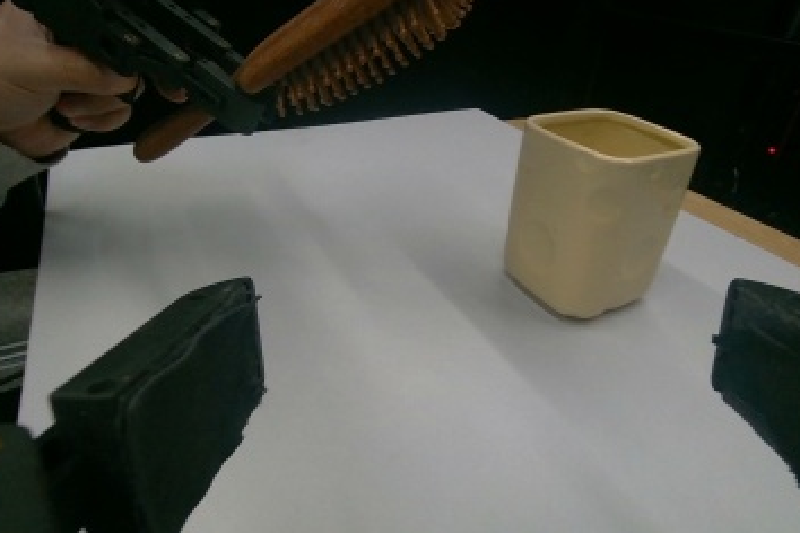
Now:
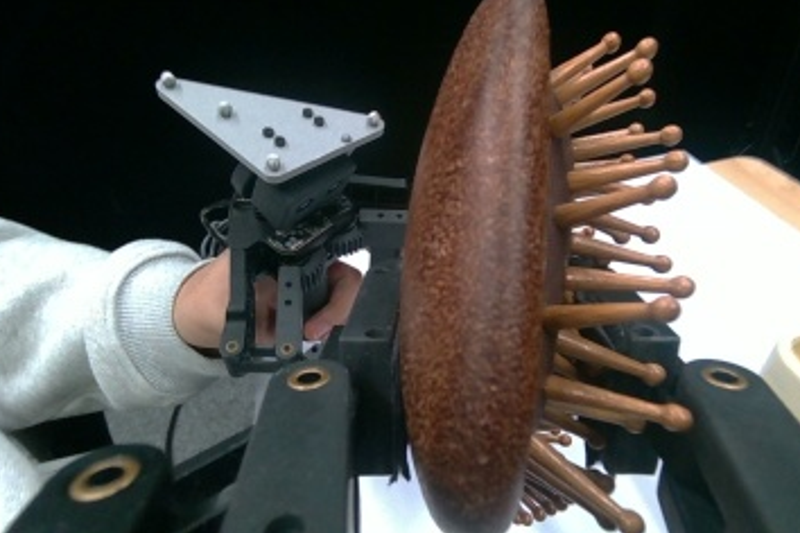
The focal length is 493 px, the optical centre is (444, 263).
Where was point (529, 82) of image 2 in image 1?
moved
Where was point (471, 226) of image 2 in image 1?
moved
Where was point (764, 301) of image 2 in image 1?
hidden
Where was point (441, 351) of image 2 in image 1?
moved
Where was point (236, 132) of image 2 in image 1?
out of view
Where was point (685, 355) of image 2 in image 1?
[479, 216]
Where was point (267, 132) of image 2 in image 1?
out of view
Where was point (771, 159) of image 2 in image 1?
hidden
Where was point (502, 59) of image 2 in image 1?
out of view
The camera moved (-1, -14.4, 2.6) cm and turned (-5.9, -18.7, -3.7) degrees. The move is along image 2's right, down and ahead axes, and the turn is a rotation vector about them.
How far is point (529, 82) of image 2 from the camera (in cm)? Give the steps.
In image 1: it moved, so can't triangulate
Depth: about 6.5 cm
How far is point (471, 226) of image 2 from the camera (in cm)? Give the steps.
In image 1: it moved, so can't triangulate
Depth: about 6.1 cm
